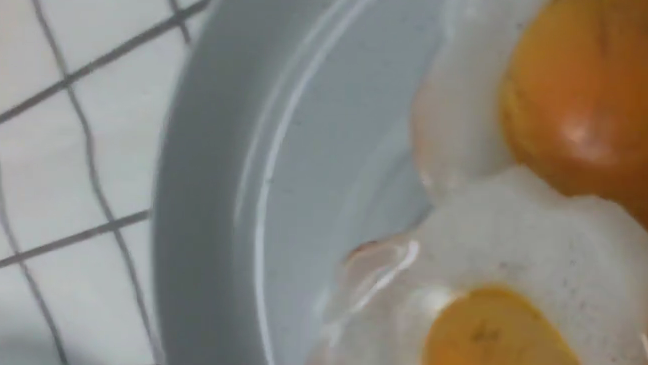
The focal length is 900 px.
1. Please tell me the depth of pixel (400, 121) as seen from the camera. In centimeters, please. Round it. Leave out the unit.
17
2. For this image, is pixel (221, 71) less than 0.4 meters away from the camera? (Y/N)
Y
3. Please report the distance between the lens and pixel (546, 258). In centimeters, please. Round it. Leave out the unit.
14
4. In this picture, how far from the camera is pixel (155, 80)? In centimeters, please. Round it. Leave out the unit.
22
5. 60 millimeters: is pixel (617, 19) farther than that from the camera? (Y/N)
Y
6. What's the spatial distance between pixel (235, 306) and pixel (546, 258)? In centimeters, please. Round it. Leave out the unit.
9
